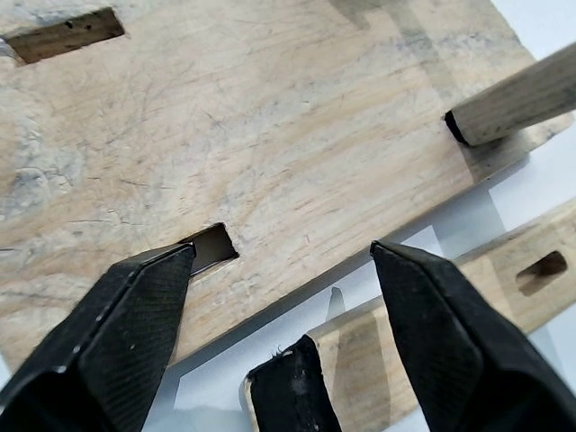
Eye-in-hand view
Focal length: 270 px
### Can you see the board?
yes

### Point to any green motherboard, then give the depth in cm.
The camera can't see the green motherboard from here.

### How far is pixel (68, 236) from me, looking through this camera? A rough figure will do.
In camera coordinates, pixel (68, 236) has a depth of 9 centimeters.

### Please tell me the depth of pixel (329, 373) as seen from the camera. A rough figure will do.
The camera depth at pixel (329, 373) is 10 centimeters.

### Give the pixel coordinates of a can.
There isn't a can in this view.

